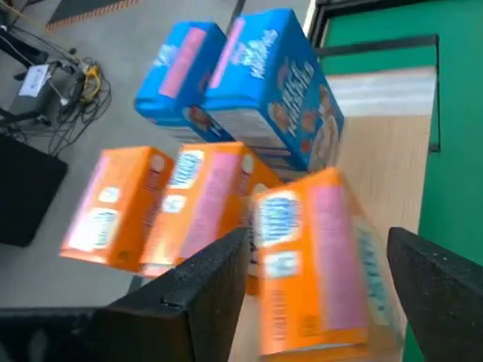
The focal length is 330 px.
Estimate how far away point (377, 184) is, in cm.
25.6
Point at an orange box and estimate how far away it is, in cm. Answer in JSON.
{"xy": [107, 235], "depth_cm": 17.6}
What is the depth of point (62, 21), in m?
3.326
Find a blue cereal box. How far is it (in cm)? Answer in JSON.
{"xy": [270, 102], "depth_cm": 18.3}
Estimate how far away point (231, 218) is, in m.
0.160
